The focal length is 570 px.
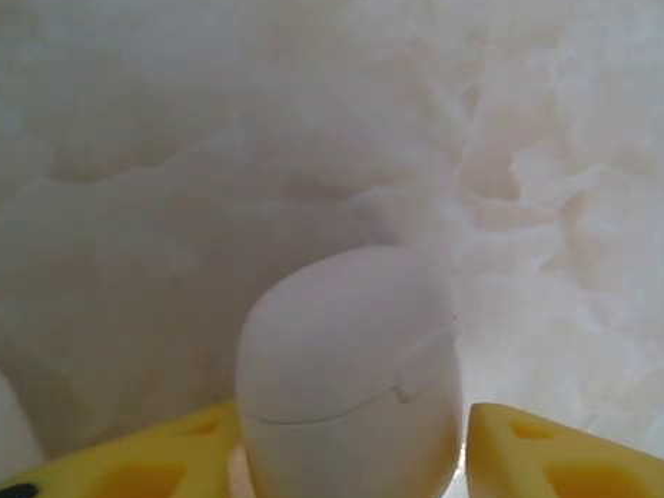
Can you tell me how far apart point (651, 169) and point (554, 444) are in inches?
3.44

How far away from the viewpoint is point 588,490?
6.7cm

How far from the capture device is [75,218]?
89 mm

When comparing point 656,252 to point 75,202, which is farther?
point 656,252

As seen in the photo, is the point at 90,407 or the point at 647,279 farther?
the point at 647,279

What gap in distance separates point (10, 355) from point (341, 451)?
53mm

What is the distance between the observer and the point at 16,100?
0.276 ft

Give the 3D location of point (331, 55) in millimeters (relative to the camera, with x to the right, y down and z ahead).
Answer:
(0, -35, 100)

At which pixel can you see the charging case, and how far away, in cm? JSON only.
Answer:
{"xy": [342, 364], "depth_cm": 7.1}

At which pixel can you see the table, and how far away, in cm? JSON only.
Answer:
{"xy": [600, 92], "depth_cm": 12.2}

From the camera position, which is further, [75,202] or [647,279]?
[647,279]

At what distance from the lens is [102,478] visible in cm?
6.7

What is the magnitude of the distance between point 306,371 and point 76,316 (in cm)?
4.2

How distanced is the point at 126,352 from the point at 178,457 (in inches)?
1.12

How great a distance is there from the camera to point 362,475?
7.3cm

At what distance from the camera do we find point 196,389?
0.098 metres

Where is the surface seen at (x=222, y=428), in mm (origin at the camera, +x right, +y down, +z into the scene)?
(-15, 24, 78)

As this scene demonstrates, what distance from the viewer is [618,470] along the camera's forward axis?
6.5 cm

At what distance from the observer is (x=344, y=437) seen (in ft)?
0.234
